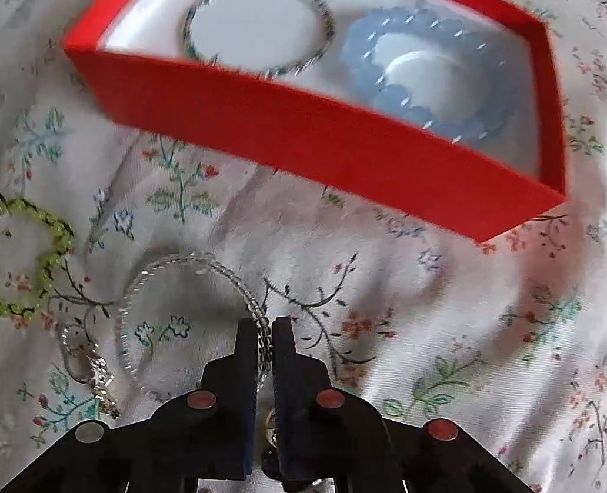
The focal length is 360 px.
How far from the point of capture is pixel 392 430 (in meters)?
0.073

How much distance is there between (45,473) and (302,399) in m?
0.061

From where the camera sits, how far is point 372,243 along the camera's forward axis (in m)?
0.138

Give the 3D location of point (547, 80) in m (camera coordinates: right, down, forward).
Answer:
(0.100, -0.064, 0.110)

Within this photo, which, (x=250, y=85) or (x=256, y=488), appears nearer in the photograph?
(x=250, y=85)

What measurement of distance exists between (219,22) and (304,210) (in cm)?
8.4

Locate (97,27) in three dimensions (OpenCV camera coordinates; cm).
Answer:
(-7.6, -8.3, 10.2)

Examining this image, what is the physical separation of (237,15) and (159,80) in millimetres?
48

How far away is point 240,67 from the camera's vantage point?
0.116 metres

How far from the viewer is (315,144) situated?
4.58 inches

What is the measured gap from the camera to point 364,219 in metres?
0.141

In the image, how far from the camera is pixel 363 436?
6.7 cm

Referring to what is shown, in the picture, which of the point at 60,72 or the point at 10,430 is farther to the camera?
the point at 60,72

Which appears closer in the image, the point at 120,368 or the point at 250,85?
the point at 250,85

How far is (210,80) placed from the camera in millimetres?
96

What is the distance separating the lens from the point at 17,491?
39 mm

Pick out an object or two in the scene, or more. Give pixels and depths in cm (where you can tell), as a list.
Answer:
- yellow-green bead bracelet (52, 257)
- thin green-beaded bracelet (186, 28)
- pale blue bead bracelet (357, 57)
- small key-ring charm (93, 363)
- clear bead bracelet (193, 259)
- red box (294, 140): 11.8 cm

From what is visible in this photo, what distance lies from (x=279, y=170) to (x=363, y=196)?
1.41 inches
